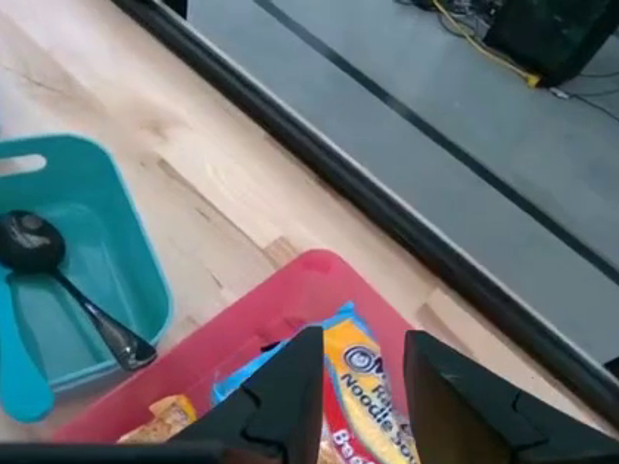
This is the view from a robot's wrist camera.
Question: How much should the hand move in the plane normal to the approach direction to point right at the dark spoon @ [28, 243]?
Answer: In the gripper's frame, pointing the fingers straight at the dark spoon @ [28, 243] calls for a shift of 0.188 meters to the left and 0.032 meters down.

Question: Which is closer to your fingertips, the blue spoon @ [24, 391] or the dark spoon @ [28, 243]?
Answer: Of the dark spoon @ [28, 243] and the blue spoon @ [24, 391], the fingertips are closer to the blue spoon.

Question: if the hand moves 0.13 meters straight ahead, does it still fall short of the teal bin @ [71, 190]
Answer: yes

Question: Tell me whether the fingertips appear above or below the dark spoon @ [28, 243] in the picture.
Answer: The fingertips appear below the dark spoon @ [28, 243] in the picture.

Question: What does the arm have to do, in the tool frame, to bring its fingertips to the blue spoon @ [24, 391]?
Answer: The TCP reaches the blue spoon @ [24, 391] after a tool-frame translation of 0.135 meters to the left, 0.062 meters down and 0.071 meters forward.

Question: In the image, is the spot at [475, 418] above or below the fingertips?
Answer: In the image, the spot at [475, 418] is below the fingertips.

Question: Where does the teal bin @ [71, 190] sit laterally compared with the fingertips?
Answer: The left/right gap between the gripper fingers and the teal bin @ [71, 190] measures 0.180 meters to the left.

